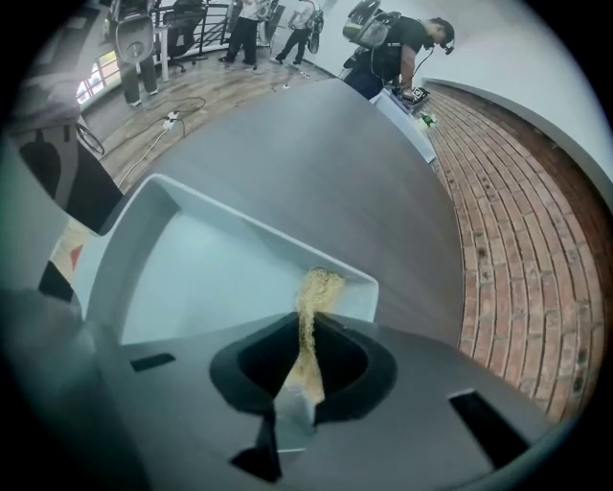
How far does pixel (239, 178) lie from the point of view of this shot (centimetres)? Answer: Around 13.1 centimetres
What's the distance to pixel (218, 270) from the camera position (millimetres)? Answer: Around 101 millimetres
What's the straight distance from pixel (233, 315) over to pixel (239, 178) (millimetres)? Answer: Around 124 millimetres
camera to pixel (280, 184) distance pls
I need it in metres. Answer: Around 0.147 metres
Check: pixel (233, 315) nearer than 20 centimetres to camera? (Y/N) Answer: Y
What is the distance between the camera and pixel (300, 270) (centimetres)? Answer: Around 13.2 centimetres
